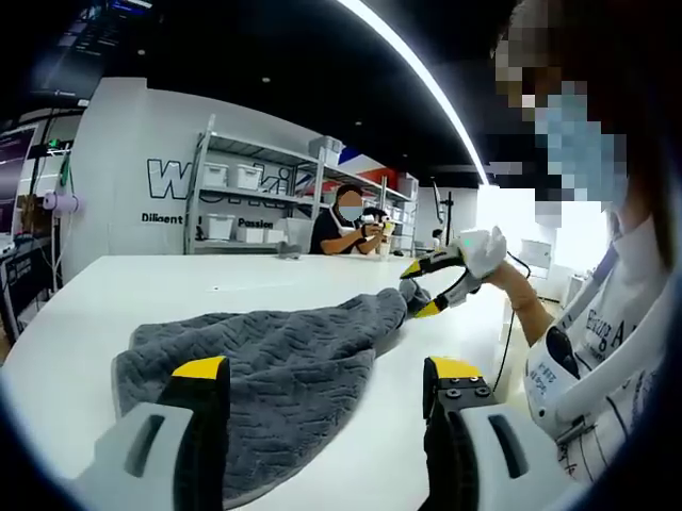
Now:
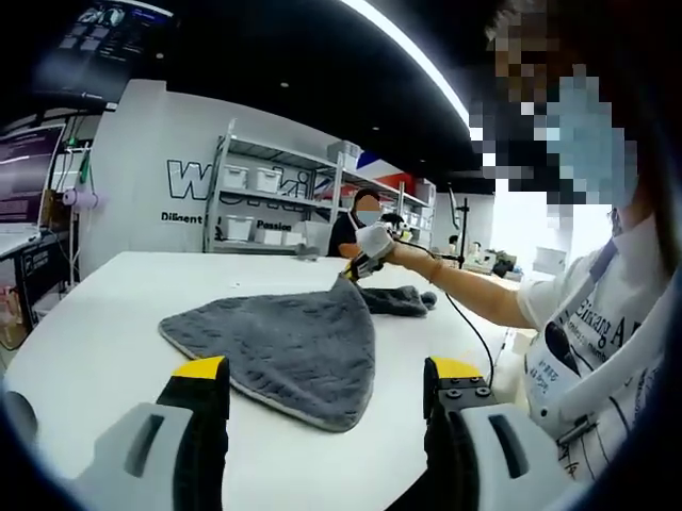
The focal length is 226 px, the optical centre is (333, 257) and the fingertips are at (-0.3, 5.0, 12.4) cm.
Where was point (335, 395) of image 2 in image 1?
[328, 396]
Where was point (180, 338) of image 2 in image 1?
[156, 348]
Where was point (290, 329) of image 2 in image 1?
[275, 333]
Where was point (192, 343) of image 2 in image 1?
[169, 353]
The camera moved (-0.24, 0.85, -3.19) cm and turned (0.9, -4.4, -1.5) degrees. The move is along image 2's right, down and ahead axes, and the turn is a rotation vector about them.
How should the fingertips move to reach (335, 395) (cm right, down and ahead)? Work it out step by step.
Same point in image 1: (328, 396)
Lens distortion: too large to triangulate
Estimated depth: about 21.1 cm
Right of the camera: about 0.2 cm
Down from the camera: about 15.0 cm
Offset = (right, down, depth) - fingertips = (0.2, 15.0, 21.1) - (-0.3, 5.0, 12.4) = (0.5, 10.0, 8.7) cm
Is that point where the fingertips would close? no
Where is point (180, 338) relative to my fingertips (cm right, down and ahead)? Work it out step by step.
Same point in image 1: (156, 348)
Lens distortion: too large to triangulate
Estimated depth: about 25.3 cm
Right of the camera: about -21.9 cm
Down from the camera: about 11.6 cm
Offset = (right, down, depth) - fingertips = (-21.9, 11.6, 25.3) - (-0.3, 5.0, 12.4) = (-21.6, 6.6, 12.9) cm
Is that point where the fingertips would close? no
